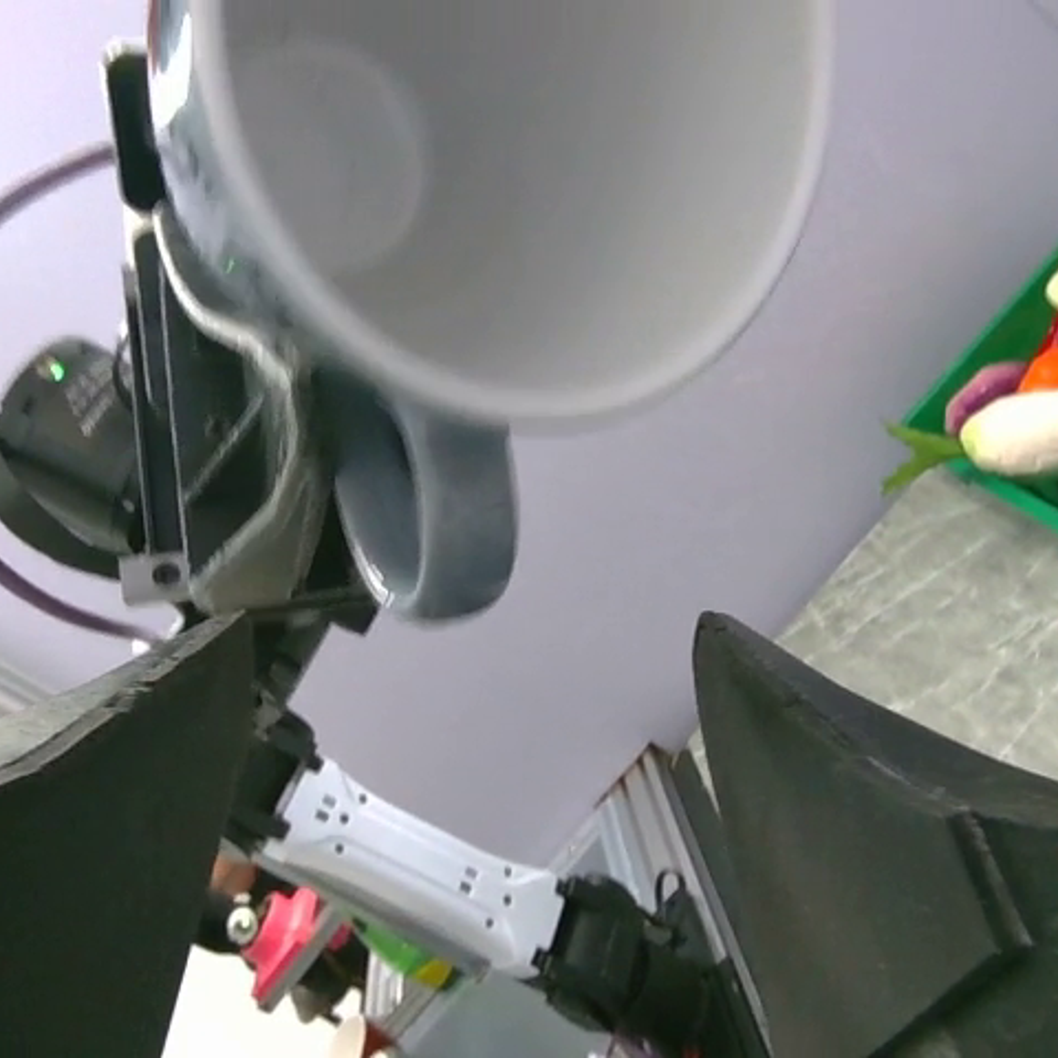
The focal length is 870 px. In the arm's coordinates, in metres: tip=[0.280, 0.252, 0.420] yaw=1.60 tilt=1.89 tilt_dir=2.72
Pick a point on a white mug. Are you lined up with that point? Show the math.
White mug: pixel (514, 210)
Going straight down, the gripper lands at: (472, 632)
Offset right in the image ≈ 0.059 m
Offset up in the image ≈ 0.009 m
Image right, in the arm's axes = (cos(yaw), sin(yaw)) = (cos(1.60), sin(1.60)) = (-0.029, 1.000)
Image up, in the arm's axes = (-sin(yaw), cos(yaw)) = (-1.000, -0.029)
Move = offset right * image right + offset up * image up = 0.059 * (-0.029, 1.000) + 0.009 * (-1.000, -0.029) = (-0.011, 0.059) m
Goal = tip + move = (0.280, 0.252) + (-0.011, 0.059) = (0.269, 0.311) m
Distance to move = sqrt((-0.011)^2 + 0.059^2) = 0.060 m
Lined up (within 0.02 m)? 0.060 >= 0.02, so no
